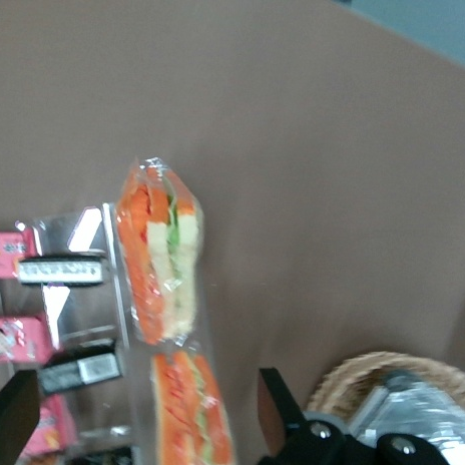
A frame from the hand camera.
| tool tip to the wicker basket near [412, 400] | 0.407m. |
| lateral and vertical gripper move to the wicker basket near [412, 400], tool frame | Right by 0.273m, then down by 0.159m. |
